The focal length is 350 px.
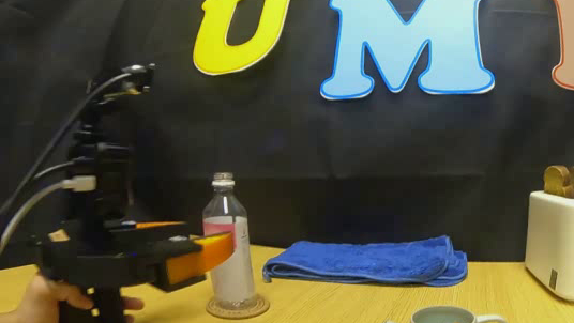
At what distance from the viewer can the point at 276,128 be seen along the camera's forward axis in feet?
2.533

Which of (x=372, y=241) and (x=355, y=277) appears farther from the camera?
(x=372, y=241)

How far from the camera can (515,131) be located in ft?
1.758

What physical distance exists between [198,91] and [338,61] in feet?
1.283

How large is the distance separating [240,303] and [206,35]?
2.500 ft

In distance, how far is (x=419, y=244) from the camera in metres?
0.603

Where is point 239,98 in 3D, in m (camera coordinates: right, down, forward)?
(-0.124, -0.168, 0.824)

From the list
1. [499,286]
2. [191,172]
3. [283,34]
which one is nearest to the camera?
[499,286]

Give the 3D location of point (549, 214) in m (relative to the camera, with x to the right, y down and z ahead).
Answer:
(0.370, 0.087, 0.378)

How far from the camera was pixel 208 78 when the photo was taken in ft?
2.865

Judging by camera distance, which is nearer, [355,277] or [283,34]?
[355,277]

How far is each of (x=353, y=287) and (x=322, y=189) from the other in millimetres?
266

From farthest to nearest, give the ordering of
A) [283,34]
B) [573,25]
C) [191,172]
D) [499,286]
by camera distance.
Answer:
1. [191,172]
2. [283,34]
3. [573,25]
4. [499,286]

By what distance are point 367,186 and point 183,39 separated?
27.83 inches

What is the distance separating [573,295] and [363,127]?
0.516 m

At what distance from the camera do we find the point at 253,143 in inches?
31.54

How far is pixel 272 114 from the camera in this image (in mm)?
778

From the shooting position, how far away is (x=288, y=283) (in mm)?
551

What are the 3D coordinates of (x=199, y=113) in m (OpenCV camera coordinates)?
(-0.238, -0.137, 0.878)

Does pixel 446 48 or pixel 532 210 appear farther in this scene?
pixel 446 48

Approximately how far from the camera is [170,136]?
90.7 cm

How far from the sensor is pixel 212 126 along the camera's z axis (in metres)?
0.859

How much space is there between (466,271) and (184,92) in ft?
2.723
